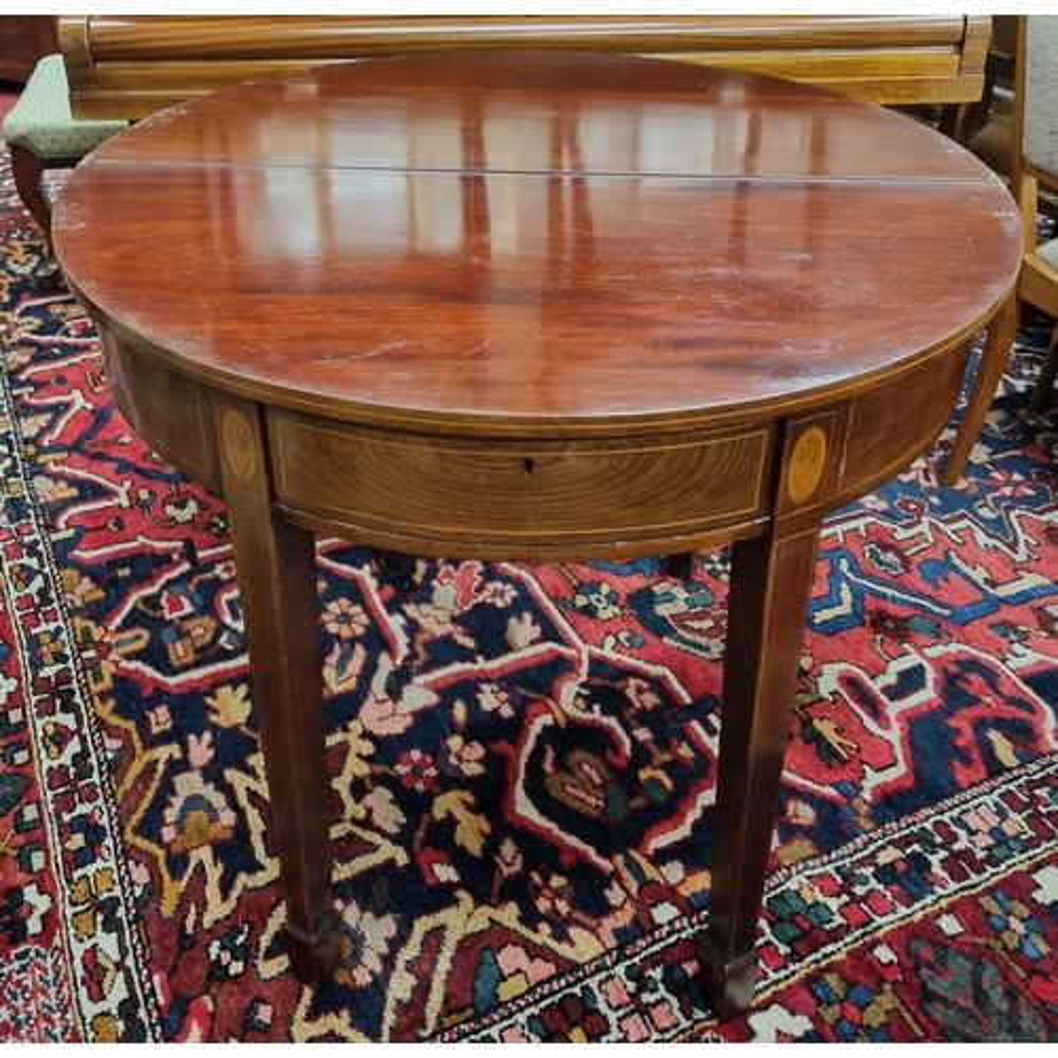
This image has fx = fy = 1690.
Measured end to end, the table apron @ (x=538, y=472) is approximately 0.70 m.
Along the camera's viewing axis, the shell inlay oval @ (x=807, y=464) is 1.51 m out.
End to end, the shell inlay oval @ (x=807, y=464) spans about 0.07 m.
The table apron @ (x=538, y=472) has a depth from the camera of 1.46 m.
